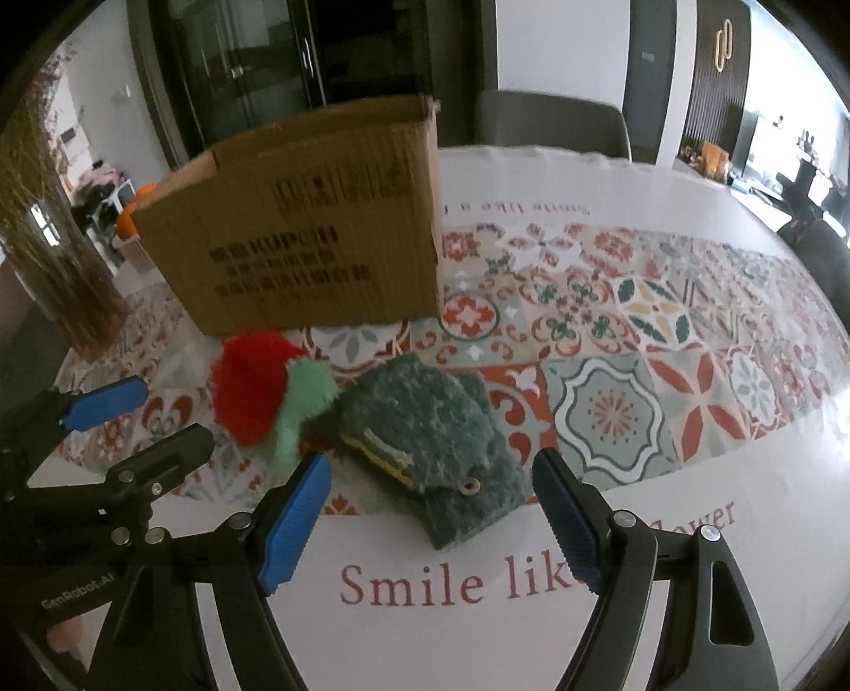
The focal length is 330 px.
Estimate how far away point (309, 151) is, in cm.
14.3
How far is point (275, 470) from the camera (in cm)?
19.8
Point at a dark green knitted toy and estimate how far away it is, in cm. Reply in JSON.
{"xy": [423, 426], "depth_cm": 17.4}
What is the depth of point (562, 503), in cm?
8.8
